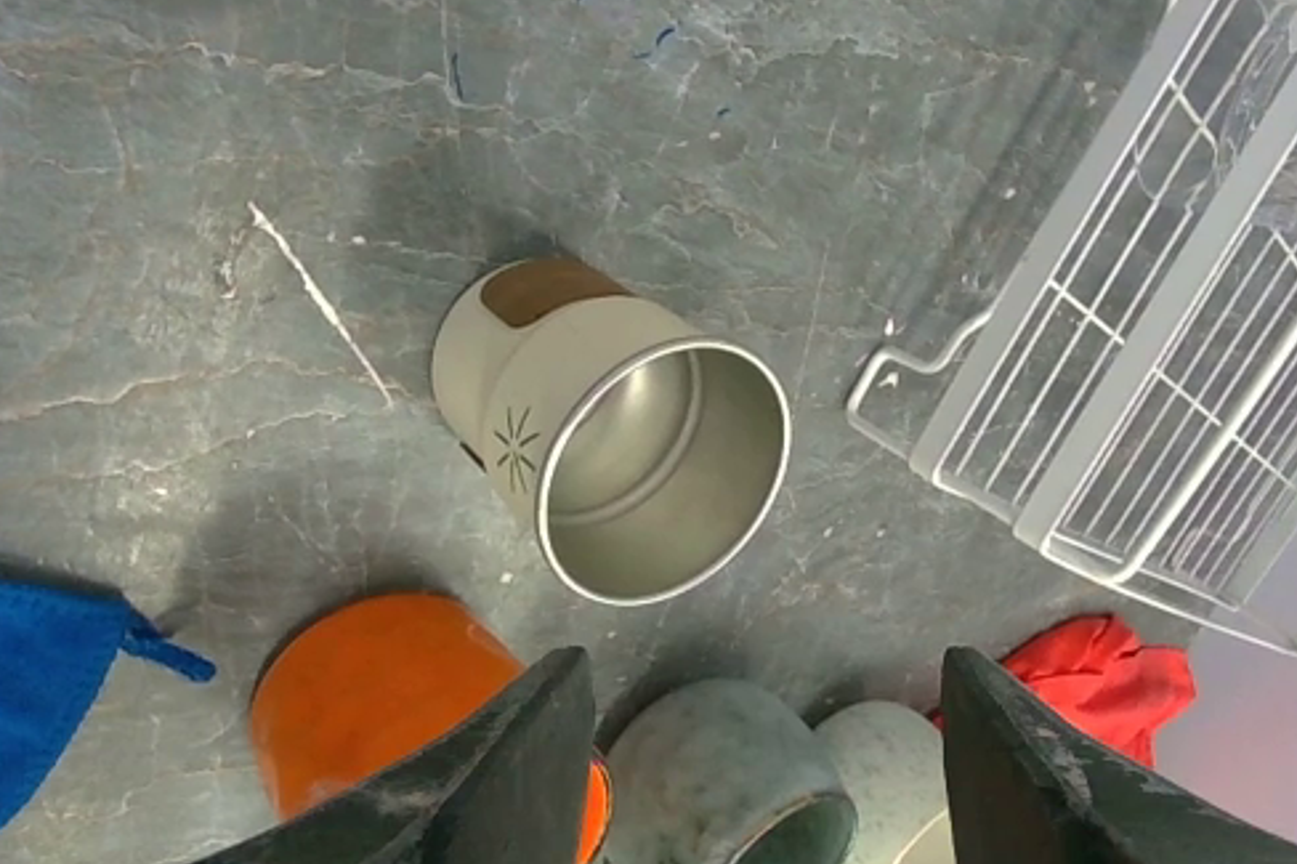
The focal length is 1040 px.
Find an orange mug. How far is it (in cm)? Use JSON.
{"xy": [386, 671], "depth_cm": 29.6}
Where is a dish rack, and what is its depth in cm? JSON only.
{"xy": [1290, 466], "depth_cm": 76.5}
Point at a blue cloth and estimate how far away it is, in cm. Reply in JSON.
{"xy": [9, 652], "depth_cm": 26.2}
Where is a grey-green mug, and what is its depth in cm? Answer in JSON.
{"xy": [737, 817], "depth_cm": 38.1}
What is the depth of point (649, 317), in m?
0.265
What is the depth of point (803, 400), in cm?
41.0
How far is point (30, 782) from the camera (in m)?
0.284
